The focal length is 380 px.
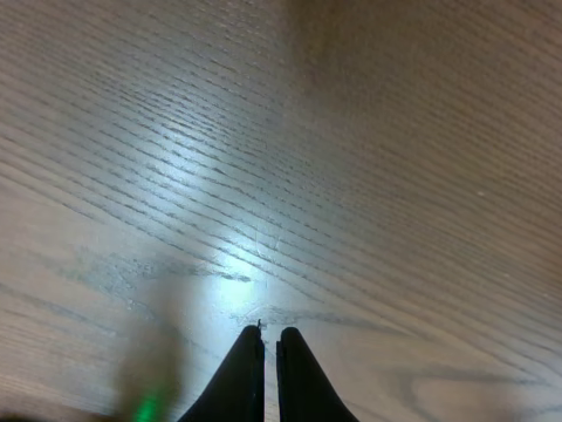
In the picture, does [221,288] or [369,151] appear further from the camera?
[221,288]

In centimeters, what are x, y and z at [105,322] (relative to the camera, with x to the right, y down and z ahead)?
(-11.0, 7.0, 23.6)

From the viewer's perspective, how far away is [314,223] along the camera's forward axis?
205 mm

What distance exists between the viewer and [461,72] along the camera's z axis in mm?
171

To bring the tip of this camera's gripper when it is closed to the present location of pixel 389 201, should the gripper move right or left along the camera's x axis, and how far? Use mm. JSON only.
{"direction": "right", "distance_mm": 60}

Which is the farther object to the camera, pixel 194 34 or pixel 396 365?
pixel 396 365

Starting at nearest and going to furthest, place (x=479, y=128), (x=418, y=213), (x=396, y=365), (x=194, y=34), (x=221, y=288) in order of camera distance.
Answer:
(x=194, y=34) < (x=479, y=128) < (x=418, y=213) < (x=221, y=288) < (x=396, y=365)

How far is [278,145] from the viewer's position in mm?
185

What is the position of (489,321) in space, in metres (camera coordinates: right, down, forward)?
(0.130, 0.069, 0.238)

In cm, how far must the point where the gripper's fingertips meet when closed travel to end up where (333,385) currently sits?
19.3

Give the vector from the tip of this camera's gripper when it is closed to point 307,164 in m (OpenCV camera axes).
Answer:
(0.016, -0.057, 0.095)

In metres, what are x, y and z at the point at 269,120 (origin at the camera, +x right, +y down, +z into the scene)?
(-0.005, -0.043, 0.179)

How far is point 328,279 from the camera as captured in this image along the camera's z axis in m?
0.222

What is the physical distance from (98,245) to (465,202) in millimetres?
199

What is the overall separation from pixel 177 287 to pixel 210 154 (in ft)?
0.282

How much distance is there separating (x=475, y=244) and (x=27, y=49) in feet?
0.793

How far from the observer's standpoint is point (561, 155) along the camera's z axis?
18.9 centimetres

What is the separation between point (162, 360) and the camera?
0.251 meters

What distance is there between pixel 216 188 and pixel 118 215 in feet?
0.182

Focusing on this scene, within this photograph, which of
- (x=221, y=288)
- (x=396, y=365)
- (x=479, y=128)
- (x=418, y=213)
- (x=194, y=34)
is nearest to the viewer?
(x=194, y=34)

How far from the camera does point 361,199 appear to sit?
0.653 ft

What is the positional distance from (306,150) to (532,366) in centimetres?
21.8

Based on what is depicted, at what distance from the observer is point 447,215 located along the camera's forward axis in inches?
8.02

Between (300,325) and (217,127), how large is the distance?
0.132 meters

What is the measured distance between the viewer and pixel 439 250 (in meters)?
0.214

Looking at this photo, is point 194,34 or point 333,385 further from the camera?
point 333,385

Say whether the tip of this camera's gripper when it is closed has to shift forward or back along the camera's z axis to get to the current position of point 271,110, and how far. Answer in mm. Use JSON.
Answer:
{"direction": "forward", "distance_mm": 82}
